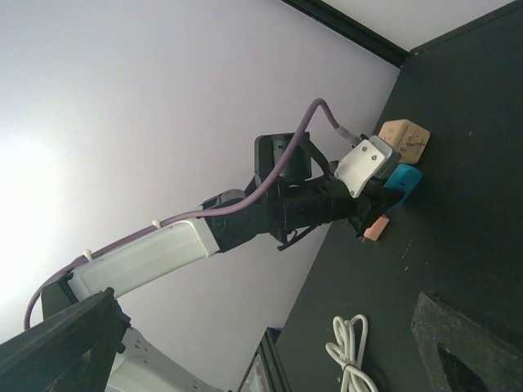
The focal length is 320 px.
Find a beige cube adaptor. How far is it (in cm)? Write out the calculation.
Location: (404, 135)
Endpoints: (382, 129), (423, 151)
Size in the image = sqrt((423 - 382)^2 + (151 - 129)^2) = 47 px
Physical size ≈ 7.3 cm
Distance = focal length * physical size / size in the image = 320 * 7.3 / 47 = 49.7 cm
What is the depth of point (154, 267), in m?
0.385
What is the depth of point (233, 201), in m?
0.384
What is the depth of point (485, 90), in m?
0.435
